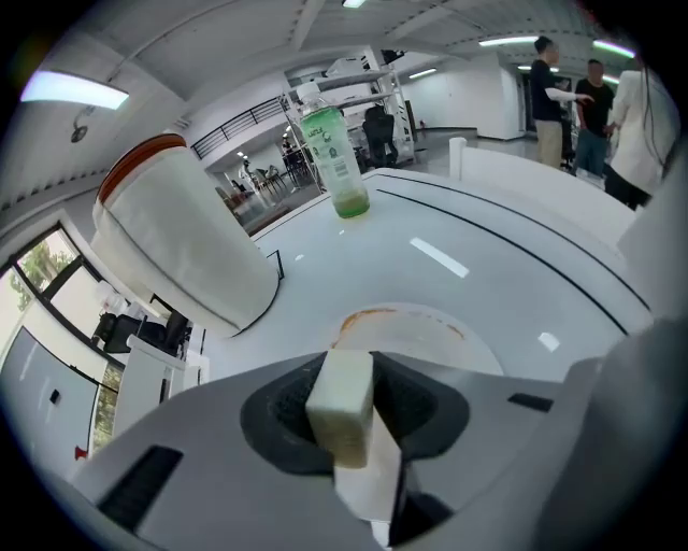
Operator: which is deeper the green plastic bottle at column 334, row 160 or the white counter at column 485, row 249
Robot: green plastic bottle
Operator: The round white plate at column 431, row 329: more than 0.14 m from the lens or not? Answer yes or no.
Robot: no
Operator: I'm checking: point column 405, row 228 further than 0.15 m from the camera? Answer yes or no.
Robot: yes
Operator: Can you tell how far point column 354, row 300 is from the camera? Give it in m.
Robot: 0.164
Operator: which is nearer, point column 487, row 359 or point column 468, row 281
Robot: point column 487, row 359
